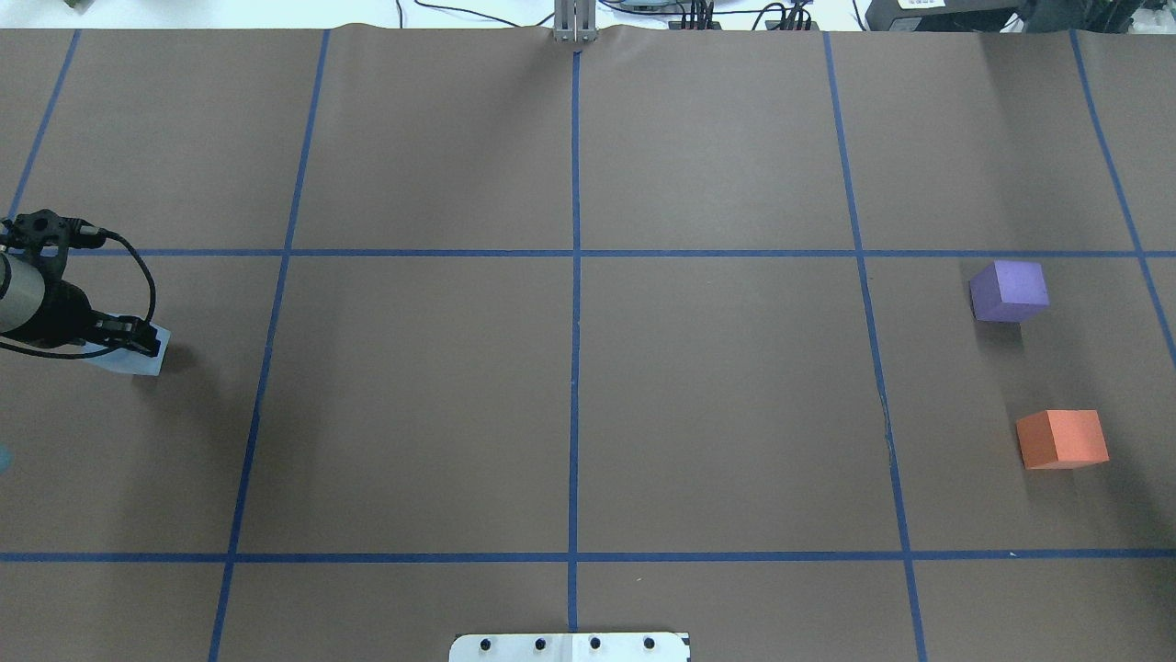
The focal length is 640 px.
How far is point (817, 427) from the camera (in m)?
0.818
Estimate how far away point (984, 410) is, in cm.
82.8
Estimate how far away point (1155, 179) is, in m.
0.952
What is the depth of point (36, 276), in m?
0.635
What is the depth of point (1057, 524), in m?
0.786
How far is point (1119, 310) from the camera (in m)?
0.883
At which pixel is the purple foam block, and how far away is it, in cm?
(1005, 291), 82.2 cm
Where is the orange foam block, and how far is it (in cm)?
(1049, 439), 75.5 cm
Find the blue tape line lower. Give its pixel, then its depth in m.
(4, 556), 0.743 m
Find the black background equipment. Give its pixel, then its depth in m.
(1036, 17), 1.143 m
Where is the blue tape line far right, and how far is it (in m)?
(1149, 283), 0.894 m
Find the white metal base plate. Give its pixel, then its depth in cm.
(575, 647), 71.0 cm
